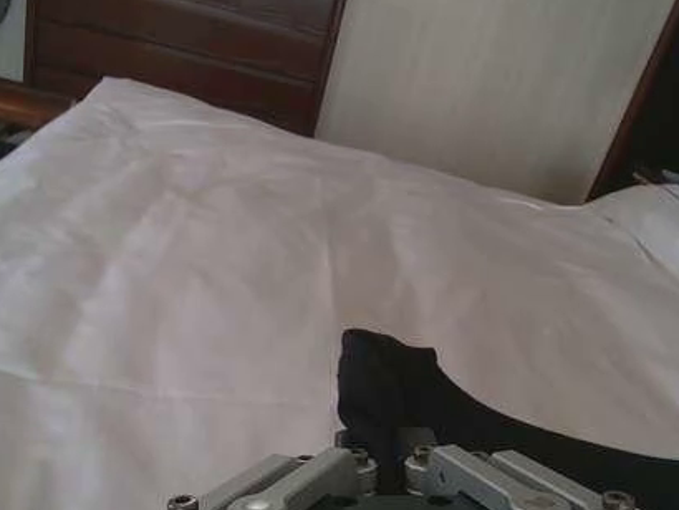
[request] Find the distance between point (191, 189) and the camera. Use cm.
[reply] 83.6 centimetres
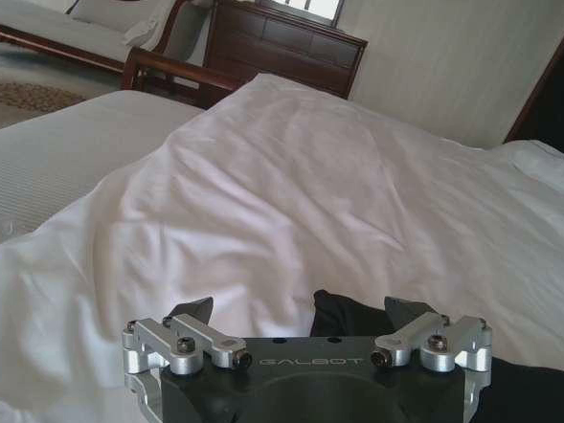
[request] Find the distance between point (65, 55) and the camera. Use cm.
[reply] 269.7 centimetres
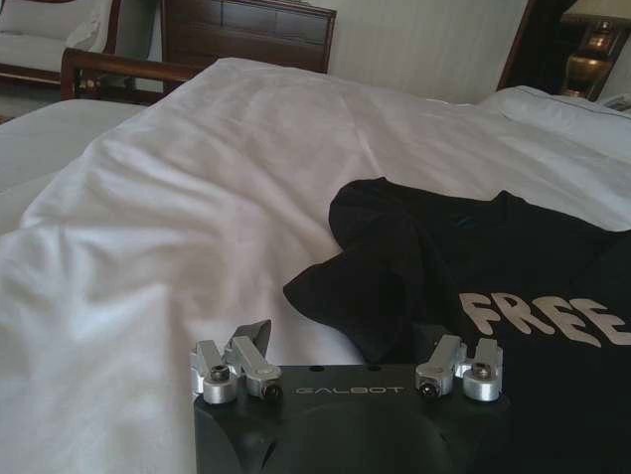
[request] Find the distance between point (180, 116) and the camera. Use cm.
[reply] 67.3 centimetres
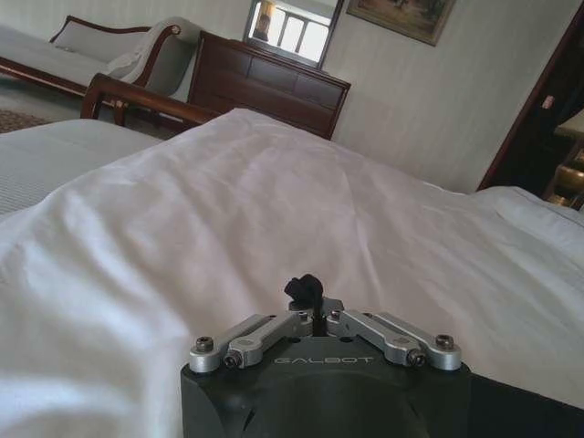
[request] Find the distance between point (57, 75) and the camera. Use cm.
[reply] 245.8 centimetres
